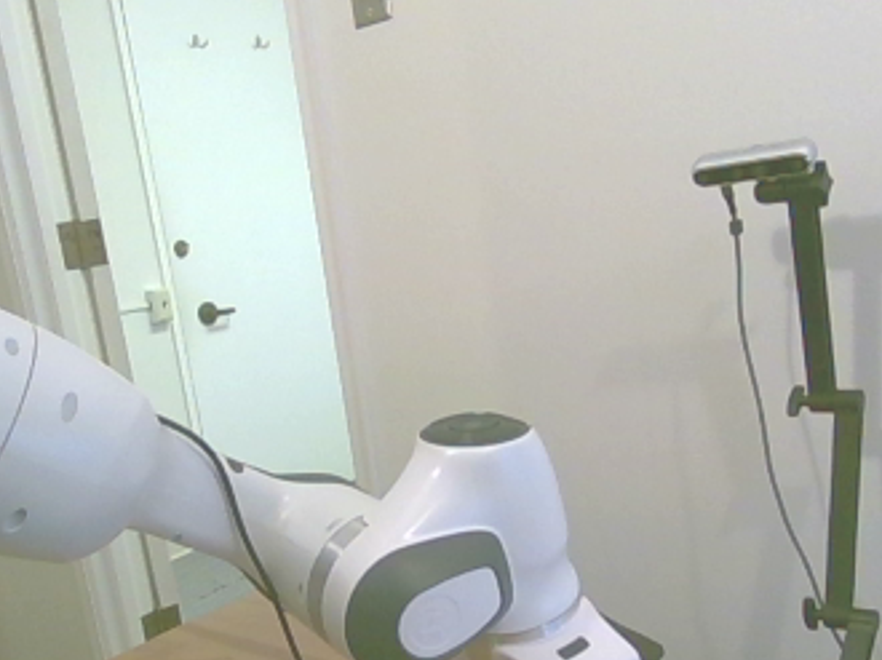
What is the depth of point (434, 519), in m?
0.613
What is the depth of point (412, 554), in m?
0.598
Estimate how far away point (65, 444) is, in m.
0.466
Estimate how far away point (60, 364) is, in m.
0.474
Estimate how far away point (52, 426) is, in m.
0.462
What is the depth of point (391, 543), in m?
0.603
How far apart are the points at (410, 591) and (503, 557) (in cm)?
6.7
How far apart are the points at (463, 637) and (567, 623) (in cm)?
9.1
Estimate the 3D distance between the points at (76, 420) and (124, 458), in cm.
3.0
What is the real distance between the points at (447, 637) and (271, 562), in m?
0.134
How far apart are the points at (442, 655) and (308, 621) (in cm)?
9.1
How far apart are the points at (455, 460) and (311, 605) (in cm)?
12.2
